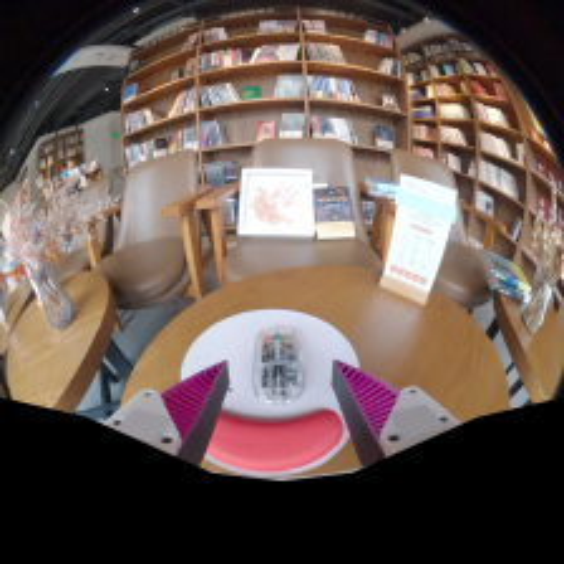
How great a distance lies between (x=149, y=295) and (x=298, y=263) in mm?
498

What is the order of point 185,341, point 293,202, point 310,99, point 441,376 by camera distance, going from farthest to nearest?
1. point 310,99
2. point 293,202
3. point 185,341
4. point 441,376

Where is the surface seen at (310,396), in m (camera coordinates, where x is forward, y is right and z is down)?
(0.235, 0.034, 0.137)

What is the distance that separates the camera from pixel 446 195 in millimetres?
259

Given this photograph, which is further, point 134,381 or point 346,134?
point 346,134

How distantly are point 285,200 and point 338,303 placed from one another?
61.2 centimetres

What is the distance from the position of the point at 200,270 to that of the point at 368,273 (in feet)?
1.993

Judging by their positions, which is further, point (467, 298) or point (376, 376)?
point (467, 298)

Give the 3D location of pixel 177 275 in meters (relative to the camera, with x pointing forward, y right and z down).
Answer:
(0.720, -0.371, -0.019)

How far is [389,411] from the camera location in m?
0.082

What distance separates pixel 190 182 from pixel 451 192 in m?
1.004

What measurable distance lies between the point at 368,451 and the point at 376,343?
0.838 ft

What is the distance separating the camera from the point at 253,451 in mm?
165

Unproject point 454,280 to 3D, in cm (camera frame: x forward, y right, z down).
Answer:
(58.4, 59.2, -0.1)

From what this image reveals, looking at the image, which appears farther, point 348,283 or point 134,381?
point 348,283

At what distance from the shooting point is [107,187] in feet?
2.914

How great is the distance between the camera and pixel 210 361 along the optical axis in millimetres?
279

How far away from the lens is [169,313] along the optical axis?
1.180 m

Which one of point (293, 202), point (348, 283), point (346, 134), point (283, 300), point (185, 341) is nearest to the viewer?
point (185, 341)

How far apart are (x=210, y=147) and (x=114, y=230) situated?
103.9 centimetres

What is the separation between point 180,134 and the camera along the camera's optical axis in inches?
58.20

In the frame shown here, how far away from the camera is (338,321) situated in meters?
0.344

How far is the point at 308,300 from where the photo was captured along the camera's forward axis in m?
0.386
